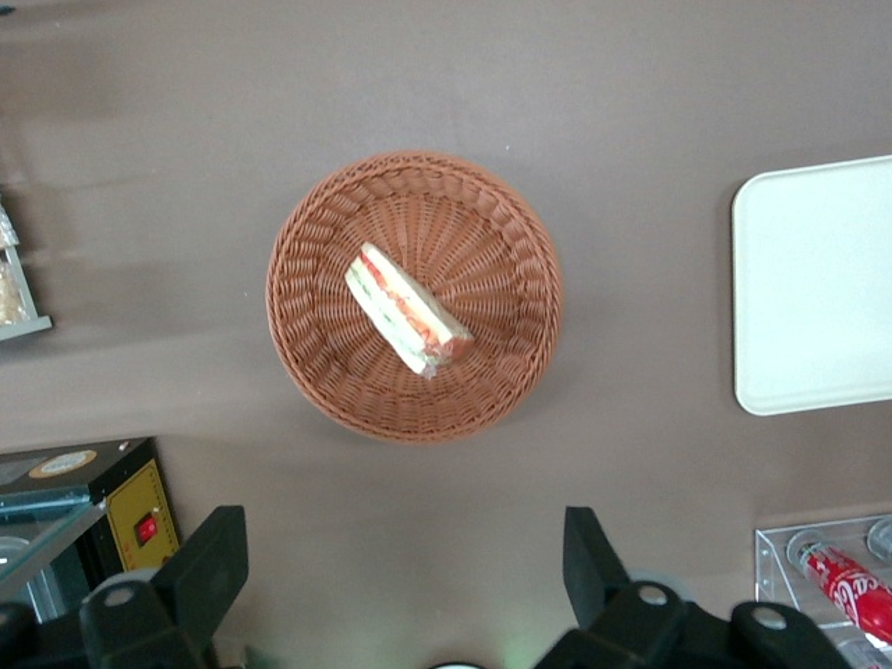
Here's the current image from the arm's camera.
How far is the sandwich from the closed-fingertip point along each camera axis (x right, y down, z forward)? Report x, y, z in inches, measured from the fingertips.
(-1.1, -3.2, 13.2)
